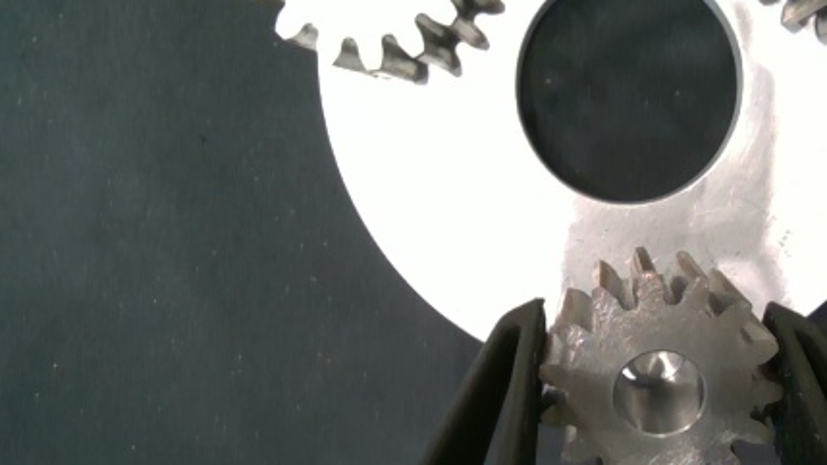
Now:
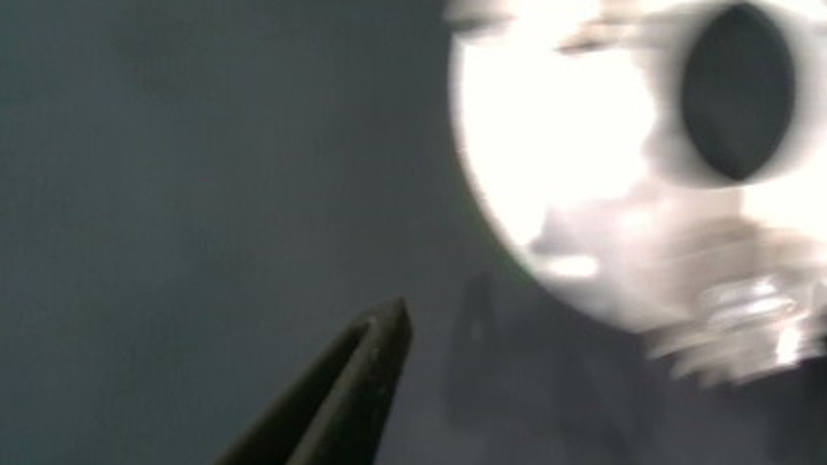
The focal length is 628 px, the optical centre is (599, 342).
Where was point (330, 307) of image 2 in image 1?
[195, 366]
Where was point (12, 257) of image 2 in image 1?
out of view
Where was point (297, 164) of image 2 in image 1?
[125, 205]
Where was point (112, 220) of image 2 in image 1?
out of view
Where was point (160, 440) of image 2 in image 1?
out of view
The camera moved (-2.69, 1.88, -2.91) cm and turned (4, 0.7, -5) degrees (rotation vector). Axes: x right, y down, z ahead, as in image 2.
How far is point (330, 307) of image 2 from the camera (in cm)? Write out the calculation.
Same point in image 1: (195, 366)
Lens distortion: small
Without the rotation = (195, 366) rotated by (-4, -0.7, 5) degrees = (180, 374)
Parallax in x = 180 - 330 = -150 px
Pixels from centre = 180 - 599 = -419 px
Depth = (focal length · move right - pixels from centre · move ahead) / parallax = (628 · (-2.69) - (-419) · (-2.91)) / (-150) = (-1689.32 - 1219.29) / (-150) = -2908.61 / (-150) = 19.4 cm
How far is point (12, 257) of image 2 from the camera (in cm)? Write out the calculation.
Same point in image 1: out of view, so can't triangulate
Estimated depth ≈ 18.8 cm
